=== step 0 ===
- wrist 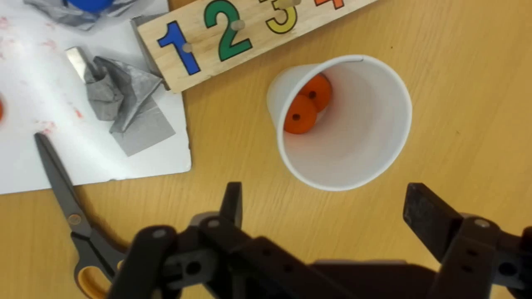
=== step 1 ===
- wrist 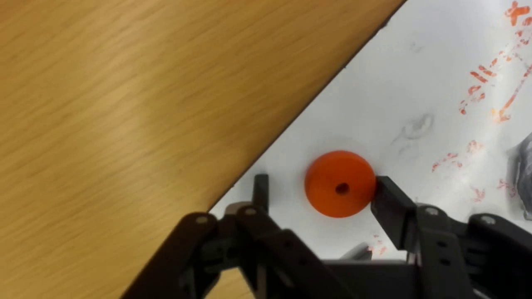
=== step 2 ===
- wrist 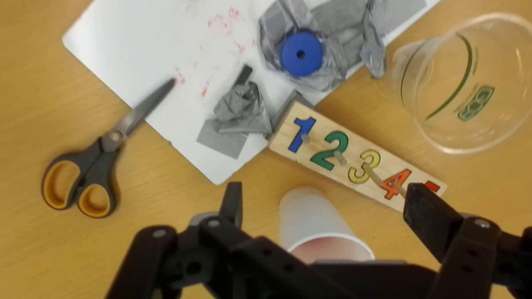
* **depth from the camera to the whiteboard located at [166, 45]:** 27.9 cm.
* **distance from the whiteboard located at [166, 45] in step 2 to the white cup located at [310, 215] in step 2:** 20.5 cm.
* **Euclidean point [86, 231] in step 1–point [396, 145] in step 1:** 18.1 cm.
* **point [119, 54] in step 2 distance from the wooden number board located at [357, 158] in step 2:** 25.3 cm.
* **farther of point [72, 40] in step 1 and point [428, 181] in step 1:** Point [428, 181] in step 1.
